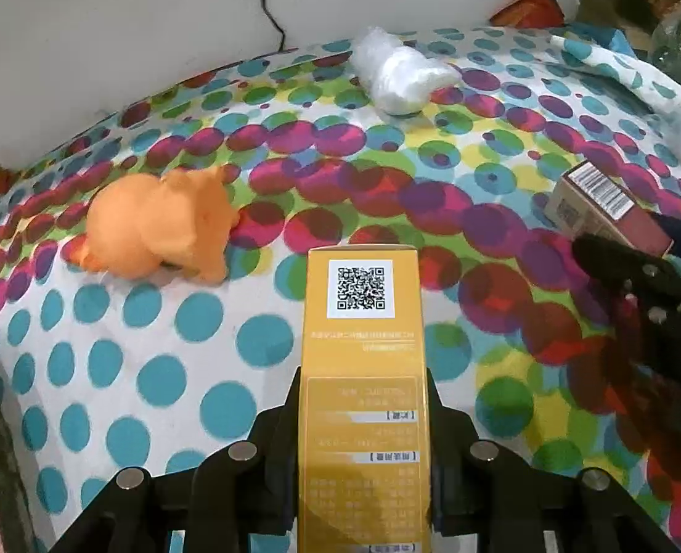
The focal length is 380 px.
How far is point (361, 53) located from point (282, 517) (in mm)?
234

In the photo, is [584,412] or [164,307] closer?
[584,412]

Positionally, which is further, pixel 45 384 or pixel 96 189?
pixel 96 189

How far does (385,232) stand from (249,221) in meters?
0.068

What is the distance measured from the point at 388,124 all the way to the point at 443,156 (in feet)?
0.137

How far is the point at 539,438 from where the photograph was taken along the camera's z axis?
12.0cm

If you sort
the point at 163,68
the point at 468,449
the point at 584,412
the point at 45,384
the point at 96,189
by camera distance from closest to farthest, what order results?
the point at 468,449 < the point at 584,412 < the point at 45,384 < the point at 96,189 < the point at 163,68

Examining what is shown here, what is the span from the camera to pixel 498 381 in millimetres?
134

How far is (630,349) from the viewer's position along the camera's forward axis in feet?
0.430

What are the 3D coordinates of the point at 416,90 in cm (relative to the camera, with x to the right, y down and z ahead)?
(4.0, -10.1, 18.5)

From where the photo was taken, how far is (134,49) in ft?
0.749

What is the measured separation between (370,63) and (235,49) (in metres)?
0.133

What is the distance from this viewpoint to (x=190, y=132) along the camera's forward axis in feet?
0.756

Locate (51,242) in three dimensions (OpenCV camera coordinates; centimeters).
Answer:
(-18.9, -2.2, 19.4)

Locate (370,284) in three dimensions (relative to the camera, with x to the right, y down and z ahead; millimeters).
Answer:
(8, 2, 96)

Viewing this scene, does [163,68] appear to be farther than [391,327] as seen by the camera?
Yes

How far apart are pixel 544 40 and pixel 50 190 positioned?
0.455 metres

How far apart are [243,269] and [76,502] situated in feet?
0.460

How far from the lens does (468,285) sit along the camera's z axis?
156 millimetres

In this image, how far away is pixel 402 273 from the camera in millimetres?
97

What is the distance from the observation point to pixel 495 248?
0.164 meters

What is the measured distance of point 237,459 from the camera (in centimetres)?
7.3

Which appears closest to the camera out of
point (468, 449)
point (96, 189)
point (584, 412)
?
point (468, 449)
